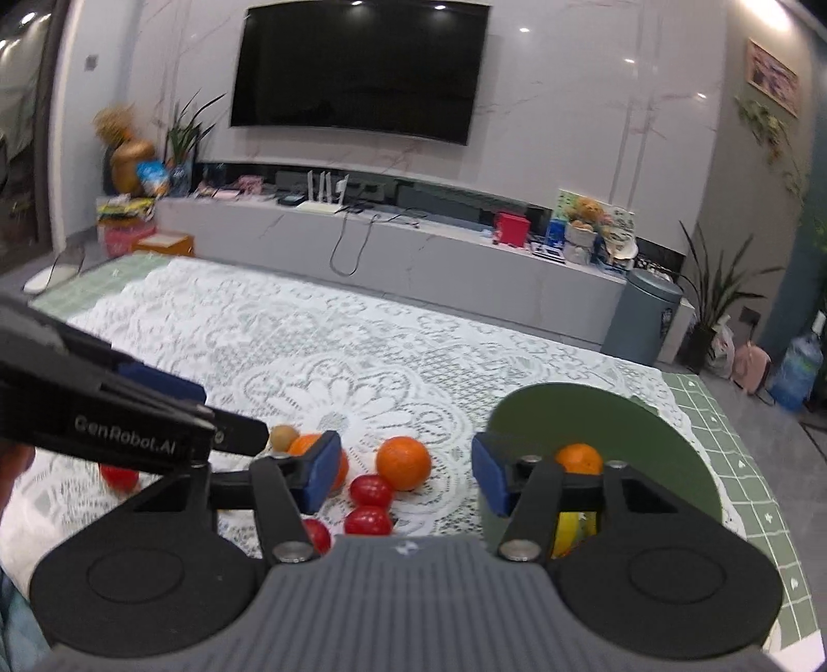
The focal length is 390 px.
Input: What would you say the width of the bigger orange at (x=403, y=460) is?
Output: 1.7 inches
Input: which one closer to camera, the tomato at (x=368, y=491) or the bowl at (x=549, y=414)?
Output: The tomato
